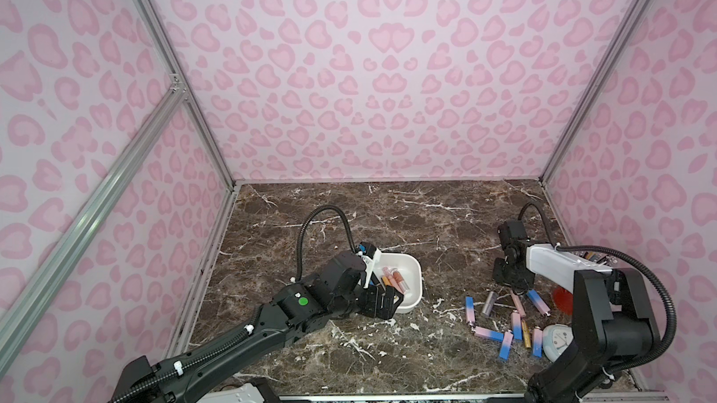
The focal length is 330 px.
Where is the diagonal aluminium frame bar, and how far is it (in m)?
(112, 183), 0.689 m
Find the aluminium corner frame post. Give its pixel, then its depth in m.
(163, 38), 0.850 m
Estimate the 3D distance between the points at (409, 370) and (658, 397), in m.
0.593
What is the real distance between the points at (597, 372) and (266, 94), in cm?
103.9
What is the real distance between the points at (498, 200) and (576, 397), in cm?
69.9
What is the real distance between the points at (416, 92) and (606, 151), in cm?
58.8
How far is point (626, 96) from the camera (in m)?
0.889
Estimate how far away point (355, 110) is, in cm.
105.8
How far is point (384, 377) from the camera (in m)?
0.809
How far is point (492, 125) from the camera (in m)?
1.104
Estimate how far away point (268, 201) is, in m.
1.185
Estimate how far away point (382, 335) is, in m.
0.874
